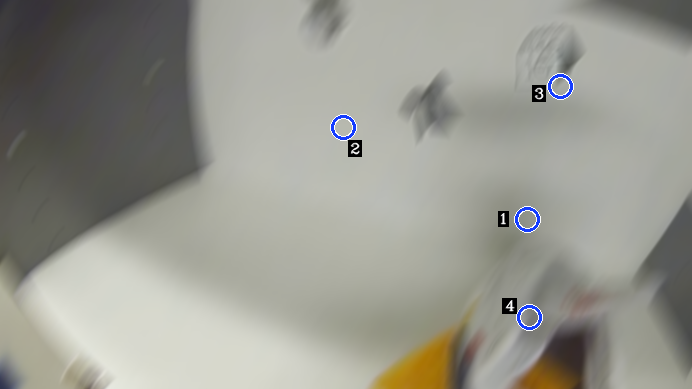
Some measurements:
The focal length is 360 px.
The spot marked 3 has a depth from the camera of 19.7 centimeters.
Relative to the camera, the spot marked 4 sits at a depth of 10.5 centimeters.
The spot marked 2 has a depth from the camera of 29.7 centimeters.
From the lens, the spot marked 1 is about 27.1 centimeters away.
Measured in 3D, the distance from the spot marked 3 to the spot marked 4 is 18.4 centimeters.
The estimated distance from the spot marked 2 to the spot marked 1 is 18.4 centimeters.
